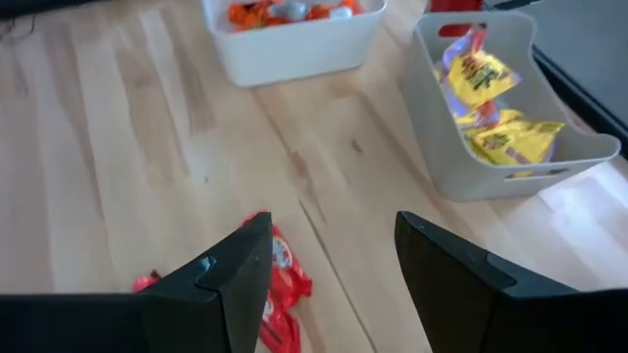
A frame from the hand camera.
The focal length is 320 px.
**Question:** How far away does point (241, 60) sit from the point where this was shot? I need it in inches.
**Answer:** Estimated at 13.4in.

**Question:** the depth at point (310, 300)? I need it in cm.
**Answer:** Estimated at 27.2cm.

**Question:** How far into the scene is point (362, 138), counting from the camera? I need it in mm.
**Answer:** Looks like 357mm.

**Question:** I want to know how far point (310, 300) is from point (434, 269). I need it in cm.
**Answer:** Roughly 20.6cm.

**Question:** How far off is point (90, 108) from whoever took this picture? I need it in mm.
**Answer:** About 359mm.

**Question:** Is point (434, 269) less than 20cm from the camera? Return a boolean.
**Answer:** True

